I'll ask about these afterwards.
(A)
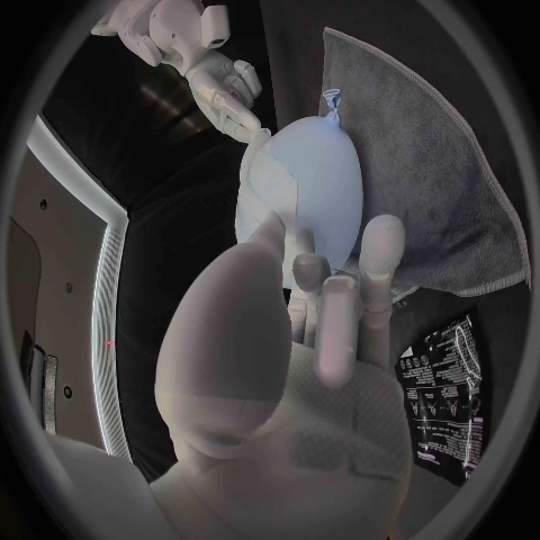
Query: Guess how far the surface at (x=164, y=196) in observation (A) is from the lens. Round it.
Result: Around 0.96 meters
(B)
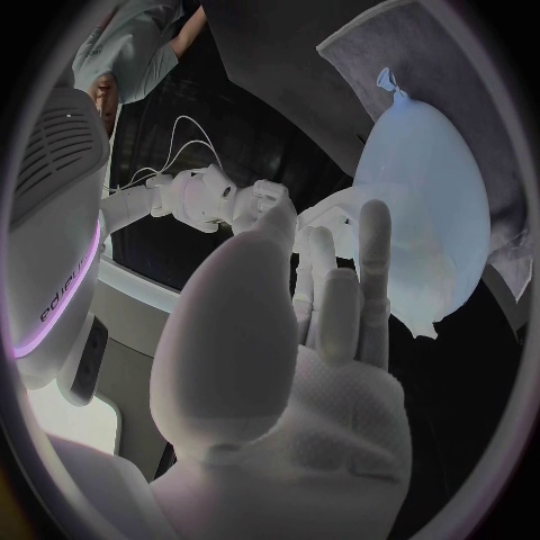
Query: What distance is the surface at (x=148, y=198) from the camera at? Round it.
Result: Around 0.37 meters
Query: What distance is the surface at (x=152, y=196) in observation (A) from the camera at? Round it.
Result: Around 0.97 meters
